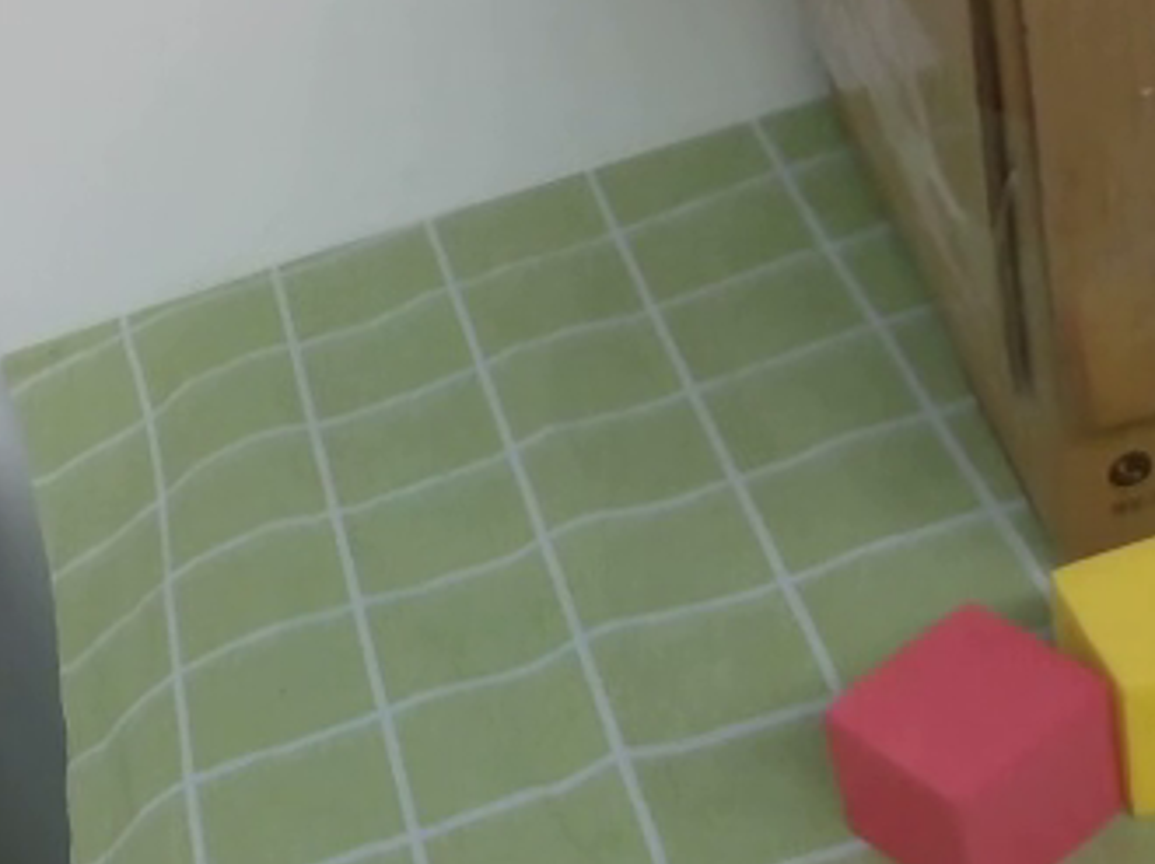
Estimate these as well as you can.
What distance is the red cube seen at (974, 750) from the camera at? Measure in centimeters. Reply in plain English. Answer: Along the camera's viewing axis, the red cube seen at (974, 750) is 41.1 cm out.
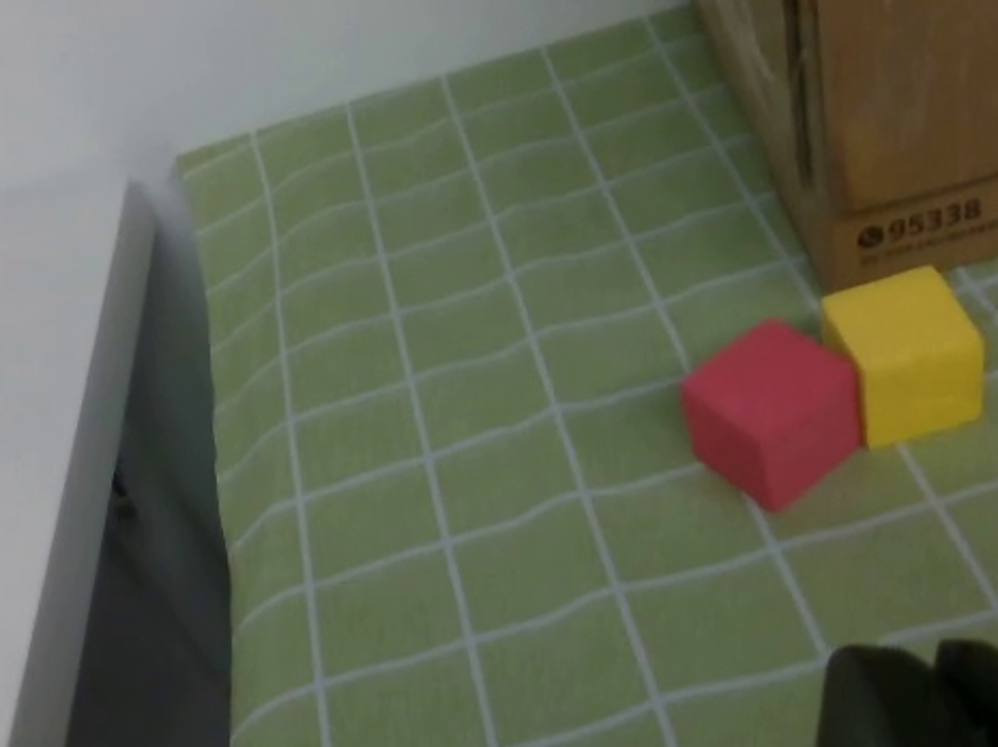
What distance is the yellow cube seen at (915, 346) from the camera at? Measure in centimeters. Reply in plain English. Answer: Along the camera's viewing axis, the yellow cube seen at (915, 346) is 41.3 cm out.
